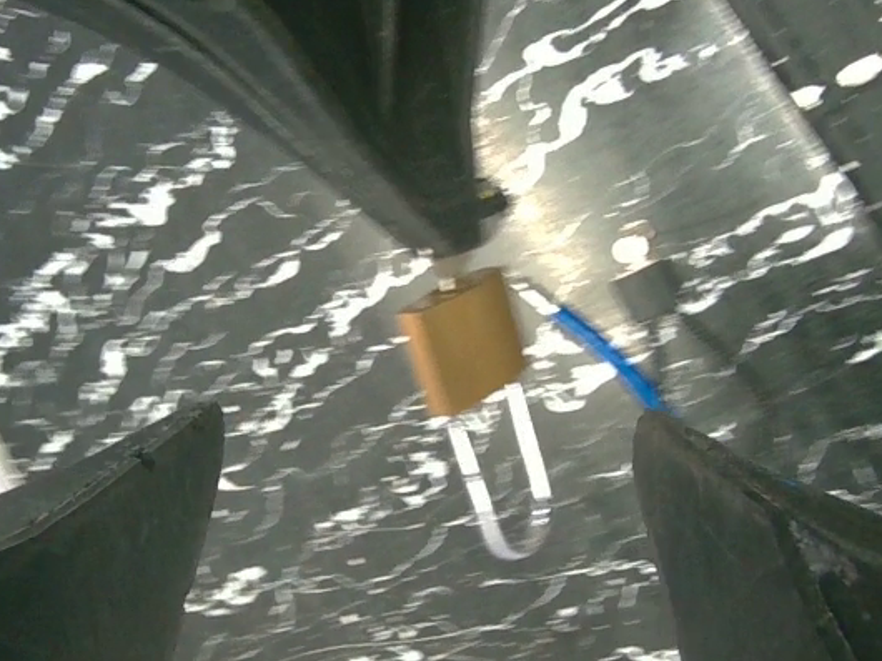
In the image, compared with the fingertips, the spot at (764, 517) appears lower.
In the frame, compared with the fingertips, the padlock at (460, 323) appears higher.
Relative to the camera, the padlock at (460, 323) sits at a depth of 0.16 m.
